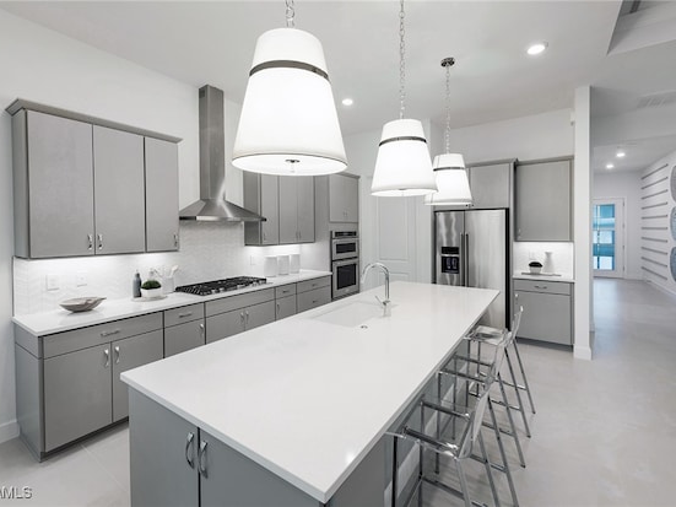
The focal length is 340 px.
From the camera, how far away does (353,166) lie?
18.4 ft

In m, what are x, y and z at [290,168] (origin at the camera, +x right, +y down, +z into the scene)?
(-0.21, -0.37, 1.50)

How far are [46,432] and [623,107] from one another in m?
6.65

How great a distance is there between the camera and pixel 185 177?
3.67 metres

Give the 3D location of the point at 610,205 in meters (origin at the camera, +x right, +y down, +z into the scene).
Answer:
(7.76, -1.37, 9.72)

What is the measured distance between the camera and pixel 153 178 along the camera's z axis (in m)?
3.07

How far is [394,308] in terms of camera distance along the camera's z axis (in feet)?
8.61

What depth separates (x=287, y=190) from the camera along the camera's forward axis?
4516 millimetres

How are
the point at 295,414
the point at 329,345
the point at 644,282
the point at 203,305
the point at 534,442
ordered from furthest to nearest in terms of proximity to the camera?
the point at 644,282 > the point at 203,305 > the point at 534,442 > the point at 329,345 > the point at 295,414

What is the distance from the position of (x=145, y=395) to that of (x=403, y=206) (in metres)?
4.30

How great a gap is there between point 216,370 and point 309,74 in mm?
1238

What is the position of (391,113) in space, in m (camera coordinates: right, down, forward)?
(0.73, -1.89, 4.63)

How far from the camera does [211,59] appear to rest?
3157 millimetres

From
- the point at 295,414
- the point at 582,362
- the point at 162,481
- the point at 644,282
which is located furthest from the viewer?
the point at 644,282

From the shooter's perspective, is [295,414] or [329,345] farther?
[329,345]

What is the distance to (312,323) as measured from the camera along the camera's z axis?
2235 millimetres

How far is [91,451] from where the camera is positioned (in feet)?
7.80

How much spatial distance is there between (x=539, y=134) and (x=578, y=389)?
327cm

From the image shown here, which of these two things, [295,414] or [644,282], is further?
[644,282]

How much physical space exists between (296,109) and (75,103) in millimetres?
2733

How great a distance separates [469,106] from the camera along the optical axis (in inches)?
169

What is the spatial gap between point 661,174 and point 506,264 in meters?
6.24
